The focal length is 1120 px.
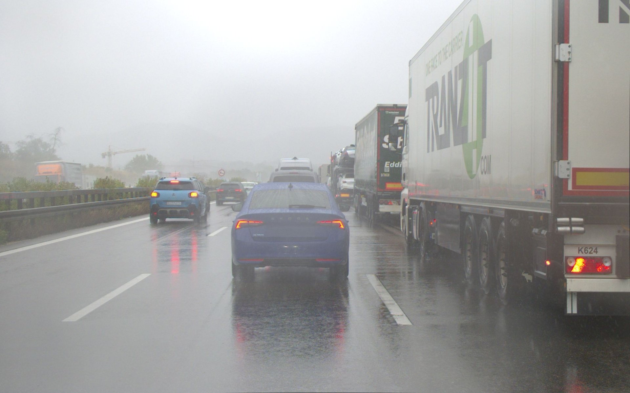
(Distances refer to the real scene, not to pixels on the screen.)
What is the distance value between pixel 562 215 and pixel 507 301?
915 mm

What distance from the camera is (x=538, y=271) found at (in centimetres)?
1006

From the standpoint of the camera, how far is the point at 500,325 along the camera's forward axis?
10.00 metres

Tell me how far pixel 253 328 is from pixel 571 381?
6646 millimetres

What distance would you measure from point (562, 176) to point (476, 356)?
1.77 metres

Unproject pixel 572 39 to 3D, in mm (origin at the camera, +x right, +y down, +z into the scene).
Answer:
(2297, -1349, 9967)

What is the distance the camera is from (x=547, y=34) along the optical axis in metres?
10.0

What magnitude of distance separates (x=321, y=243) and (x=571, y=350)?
626cm

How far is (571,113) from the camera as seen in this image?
10.0 meters

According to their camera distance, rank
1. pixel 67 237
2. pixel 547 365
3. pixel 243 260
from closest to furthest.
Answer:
pixel 547 365, pixel 243 260, pixel 67 237

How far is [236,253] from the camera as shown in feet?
51.5

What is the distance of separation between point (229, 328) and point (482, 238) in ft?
20.7

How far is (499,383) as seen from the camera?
32.8ft

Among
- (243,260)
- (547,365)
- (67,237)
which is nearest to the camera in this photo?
(547,365)

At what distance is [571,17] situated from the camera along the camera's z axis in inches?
392

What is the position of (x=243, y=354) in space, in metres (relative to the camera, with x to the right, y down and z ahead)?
(-0.96, 2.24, 15.60)

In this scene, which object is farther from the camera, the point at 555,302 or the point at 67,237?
the point at 67,237

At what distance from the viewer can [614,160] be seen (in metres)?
10.1

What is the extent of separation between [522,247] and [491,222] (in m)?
0.36

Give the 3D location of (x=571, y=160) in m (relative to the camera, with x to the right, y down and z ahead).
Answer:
(2.30, -0.28, 10.03)

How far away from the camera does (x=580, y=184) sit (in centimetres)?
996

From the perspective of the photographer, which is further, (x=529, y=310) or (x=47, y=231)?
(x=47, y=231)

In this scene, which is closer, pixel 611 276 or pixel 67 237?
pixel 611 276
